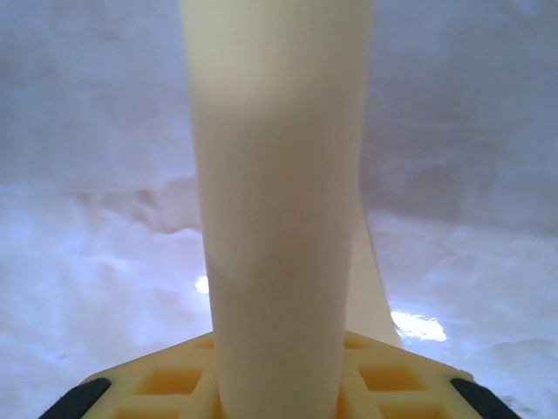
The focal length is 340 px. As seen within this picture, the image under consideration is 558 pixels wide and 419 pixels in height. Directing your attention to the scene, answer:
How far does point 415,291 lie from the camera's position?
0.446ft

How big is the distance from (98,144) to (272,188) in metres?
0.142

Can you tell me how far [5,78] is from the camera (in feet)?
0.536

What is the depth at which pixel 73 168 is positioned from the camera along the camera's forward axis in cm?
16.6

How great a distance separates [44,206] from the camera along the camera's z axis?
17.7 cm

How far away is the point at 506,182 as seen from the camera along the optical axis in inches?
4.65

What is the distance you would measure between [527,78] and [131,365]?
5.46 inches

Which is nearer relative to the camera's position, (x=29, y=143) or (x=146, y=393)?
(x=146, y=393)

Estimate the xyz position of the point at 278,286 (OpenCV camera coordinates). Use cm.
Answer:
(0.0, 1.1, 5.1)

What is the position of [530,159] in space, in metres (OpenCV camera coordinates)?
(0.085, -0.018, 0.114)

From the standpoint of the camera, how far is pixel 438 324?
137mm

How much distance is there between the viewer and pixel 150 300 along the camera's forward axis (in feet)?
0.569

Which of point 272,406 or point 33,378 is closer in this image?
point 272,406

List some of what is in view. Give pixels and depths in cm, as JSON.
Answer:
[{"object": "sheet", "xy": [279, 201], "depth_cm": 4.8}]

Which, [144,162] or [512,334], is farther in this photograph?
[144,162]

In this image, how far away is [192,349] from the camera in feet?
0.248
